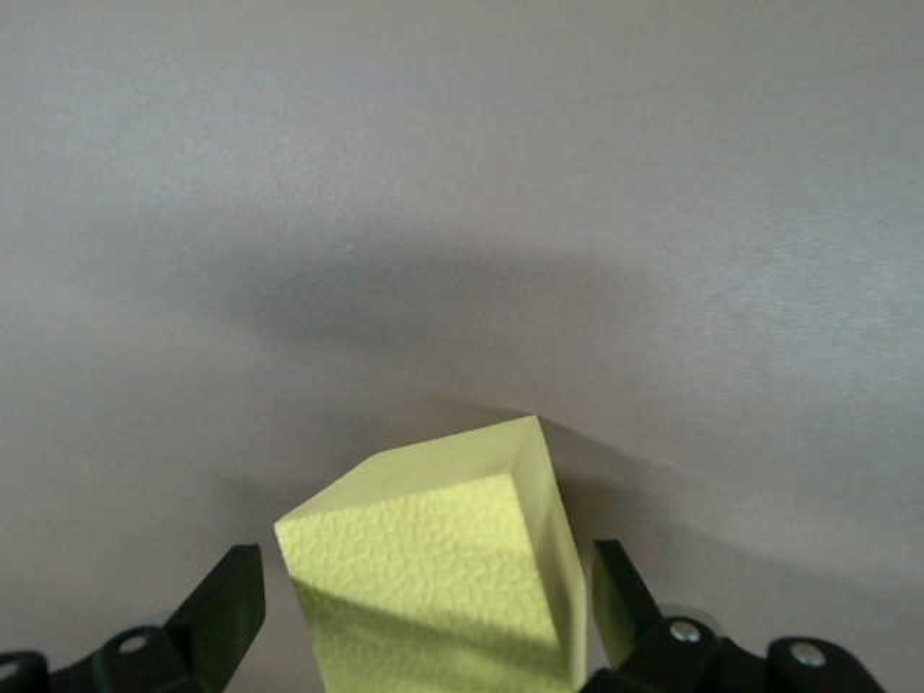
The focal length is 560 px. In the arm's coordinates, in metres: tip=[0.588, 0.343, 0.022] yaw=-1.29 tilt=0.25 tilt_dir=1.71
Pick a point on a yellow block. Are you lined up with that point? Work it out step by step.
Yellow block: at (435, 566)
Where the gripper would land: (428, 552)
Offset right in the picture ~ 0.015 m
Offset up in the picture ~ 0.015 m (as if seen from straight overhead; perspective puts the point's pixel below the landing spot)
Picture right, in the arm's axes = (cos(yaw), sin(yaw)) = (cos(-1.29), sin(-1.29)) = (0.277, -0.961)
Picture up, in the arm's axes = (-sin(yaw), cos(yaw)) = (0.961, 0.277)
Move = offset right * picture right + offset up * picture up = 0.015 * (0.277, -0.961) + 0.015 * (0.961, 0.277) = (0.019, -0.010) m
New position = tip + move = (0.588, 0.343) + (0.019, -0.010) = (0.607, 0.333) m
Length of the move = sqrt(0.019**2 + (-0.010)**2) = 0.021 m
Lined up (within 0.02 m)? 0.021 >= 0.02, so no
